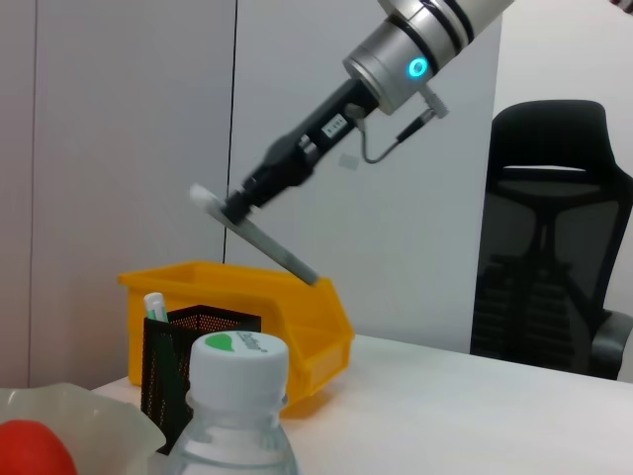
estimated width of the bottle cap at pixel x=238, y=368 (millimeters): 31
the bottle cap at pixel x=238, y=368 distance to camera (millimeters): 184
